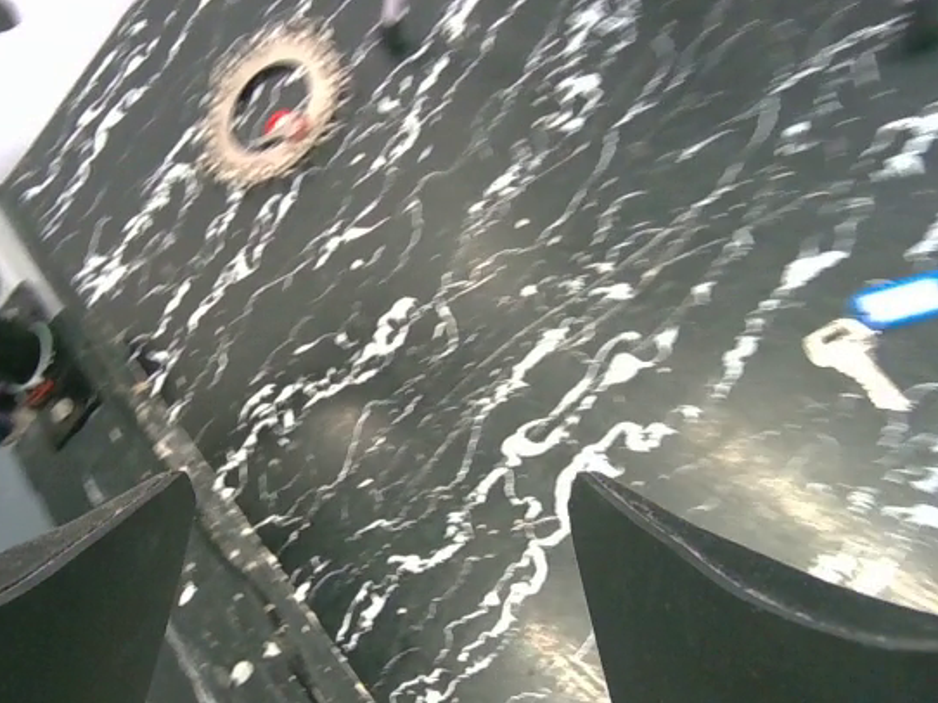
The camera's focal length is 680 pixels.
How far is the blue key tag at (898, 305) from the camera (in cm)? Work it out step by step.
Real size ≈ 2.2 cm
Edge pixels: (893, 283), (903, 325)
Size in pixels = √((903 − 893)² + (325 − 283)²) = 43 px
Depth = focal length × real size / size in pixels = 680 × 2.2 / 43 = 34.8 cm
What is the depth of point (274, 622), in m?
0.472
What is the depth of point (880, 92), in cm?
36.5
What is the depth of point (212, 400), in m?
0.544
